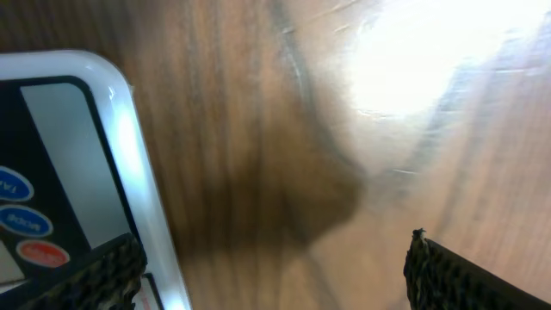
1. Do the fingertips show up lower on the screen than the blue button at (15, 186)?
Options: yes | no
yes
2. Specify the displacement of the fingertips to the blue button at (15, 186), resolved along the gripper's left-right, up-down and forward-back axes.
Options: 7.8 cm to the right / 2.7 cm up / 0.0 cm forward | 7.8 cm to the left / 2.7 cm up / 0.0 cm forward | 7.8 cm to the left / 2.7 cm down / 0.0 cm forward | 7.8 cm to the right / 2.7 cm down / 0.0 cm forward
7.8 cm to the left / 2.7 cm up / 0.0 cm forward
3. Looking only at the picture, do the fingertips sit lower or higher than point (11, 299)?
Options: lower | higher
higher
